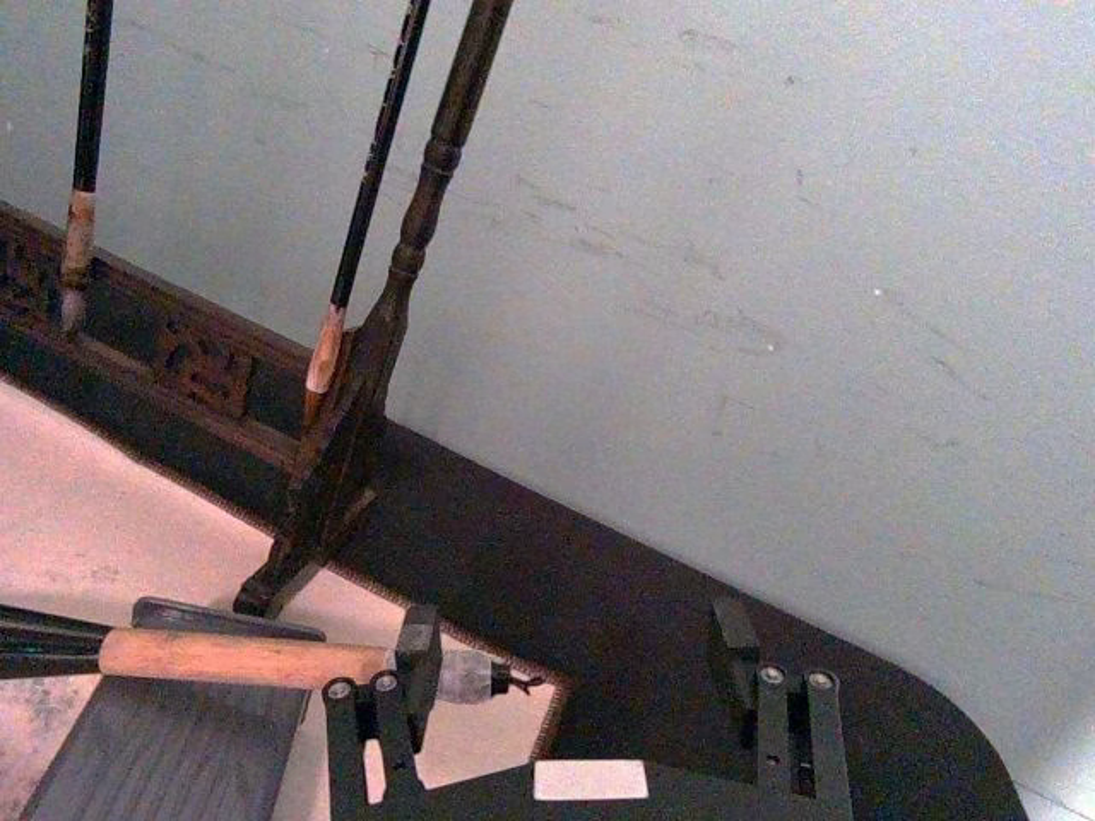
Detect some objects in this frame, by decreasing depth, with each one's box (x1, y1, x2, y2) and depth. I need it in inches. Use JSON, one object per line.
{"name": "beige felt mat", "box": [0, 381, 563, 821], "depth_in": 11.7}
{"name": "dark wooden brush stand", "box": [234, 0, 512, 616], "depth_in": 11.5}
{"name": "calligraphy brush", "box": [60, 0, 113, 335], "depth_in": 11.0}
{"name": "calligraphy brush", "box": [305, 0, 429, 426], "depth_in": 10.6}
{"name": "dark gray slab", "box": [22, 599, 325, 821], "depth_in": 7.3}

